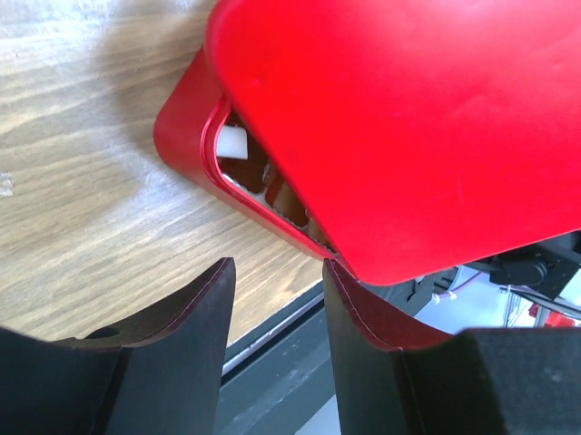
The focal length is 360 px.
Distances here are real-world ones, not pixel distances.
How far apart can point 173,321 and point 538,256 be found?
1.365 ft

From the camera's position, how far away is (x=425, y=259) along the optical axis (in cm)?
20.5

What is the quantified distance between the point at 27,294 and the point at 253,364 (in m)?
0.18

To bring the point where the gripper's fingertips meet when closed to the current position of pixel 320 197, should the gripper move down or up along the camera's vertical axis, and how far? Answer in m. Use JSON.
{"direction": "up", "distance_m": 0.031}

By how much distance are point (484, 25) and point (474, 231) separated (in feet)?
0.34

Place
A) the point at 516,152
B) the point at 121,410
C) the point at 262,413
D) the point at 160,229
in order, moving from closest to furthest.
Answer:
the point at 121,410 < the point at 516,152 < the point at 160,229 < the point at 262,413

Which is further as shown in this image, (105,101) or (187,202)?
(187,202)

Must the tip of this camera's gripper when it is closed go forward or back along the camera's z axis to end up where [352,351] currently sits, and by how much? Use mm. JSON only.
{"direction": "back", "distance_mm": 72}

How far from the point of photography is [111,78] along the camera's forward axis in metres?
0.17

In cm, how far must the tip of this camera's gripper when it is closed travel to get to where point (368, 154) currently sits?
6.3

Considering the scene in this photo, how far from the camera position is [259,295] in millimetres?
277

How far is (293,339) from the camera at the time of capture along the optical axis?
325 mm

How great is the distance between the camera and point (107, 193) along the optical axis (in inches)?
7.15

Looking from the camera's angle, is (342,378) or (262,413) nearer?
(342,378)

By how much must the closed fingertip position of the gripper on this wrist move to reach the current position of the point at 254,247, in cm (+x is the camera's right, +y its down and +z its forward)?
(-2.1, 0.0, 11.0)

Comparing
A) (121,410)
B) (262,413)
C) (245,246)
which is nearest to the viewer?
(121,410)

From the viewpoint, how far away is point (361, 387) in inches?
2.55

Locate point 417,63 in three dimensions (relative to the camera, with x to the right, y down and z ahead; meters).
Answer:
(0.045, -0.057, 0.128)

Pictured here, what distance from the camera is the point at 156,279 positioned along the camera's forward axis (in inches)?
8.41

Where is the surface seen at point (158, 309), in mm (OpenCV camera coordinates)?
(-35, 23, 92)

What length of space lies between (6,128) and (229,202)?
0.11 meters

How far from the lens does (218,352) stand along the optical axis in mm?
113

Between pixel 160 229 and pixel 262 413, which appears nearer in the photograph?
pixel 160 229

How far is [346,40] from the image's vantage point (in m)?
0.12

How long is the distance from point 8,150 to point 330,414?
390 millimetres

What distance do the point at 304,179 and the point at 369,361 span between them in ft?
0.38

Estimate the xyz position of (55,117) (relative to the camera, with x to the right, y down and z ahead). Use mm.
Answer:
(-107, -47, 158)
